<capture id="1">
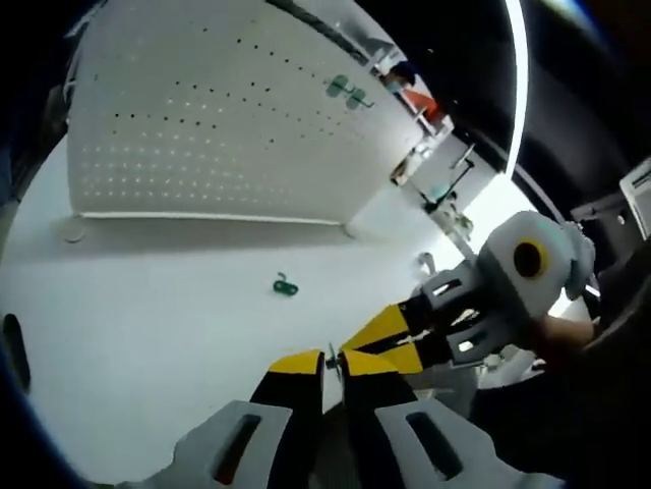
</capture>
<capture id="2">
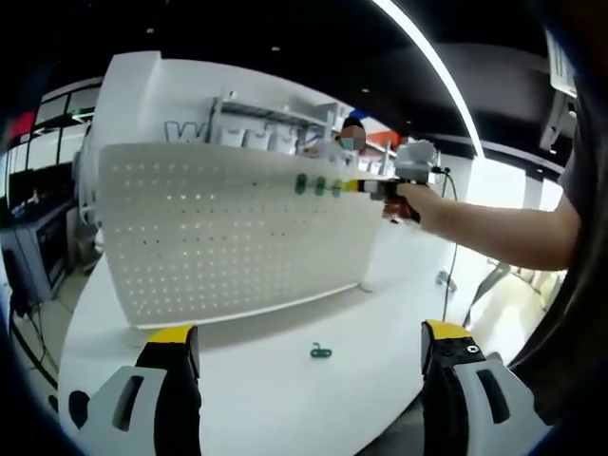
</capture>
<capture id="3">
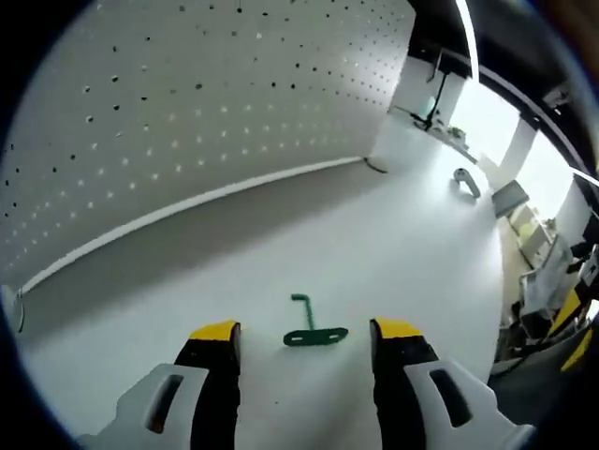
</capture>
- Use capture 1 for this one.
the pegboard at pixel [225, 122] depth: 25 cm.
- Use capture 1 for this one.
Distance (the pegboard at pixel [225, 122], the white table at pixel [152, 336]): 30 cm.
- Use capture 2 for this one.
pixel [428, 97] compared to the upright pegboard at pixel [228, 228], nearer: The upright pegboard at pixel [228, 228].
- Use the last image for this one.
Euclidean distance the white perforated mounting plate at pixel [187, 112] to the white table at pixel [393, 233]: 26 cm.
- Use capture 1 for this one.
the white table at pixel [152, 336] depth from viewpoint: 19 cm.
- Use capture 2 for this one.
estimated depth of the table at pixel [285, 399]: 25 cm.
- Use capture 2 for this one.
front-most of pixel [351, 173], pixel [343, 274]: Pixel [351, 173].
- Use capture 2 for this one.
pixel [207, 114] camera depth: 211 cm.
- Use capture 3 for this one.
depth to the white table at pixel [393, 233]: 24 cm.
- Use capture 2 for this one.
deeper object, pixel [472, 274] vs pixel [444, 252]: Pixel [444, 252].
